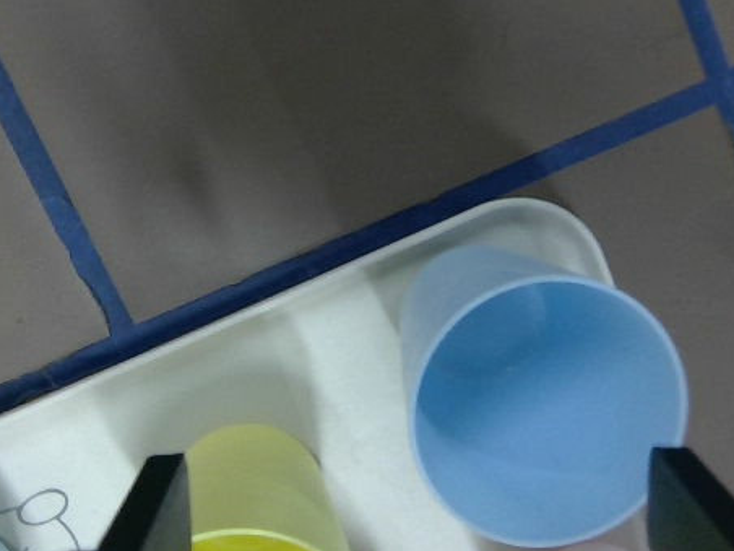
If the photo were rotated 180 degrees, would the yellow cup at (257, 511) be to the right or left of the pale blue IKEA cup at (546, 407)? Right
To line the pale blue IKEA cup at (546, 407) up vertically with the yellow cup at (257, 511) in the picture, must the pale blue IKEA cup at (546, 407) slide to the left? Yes
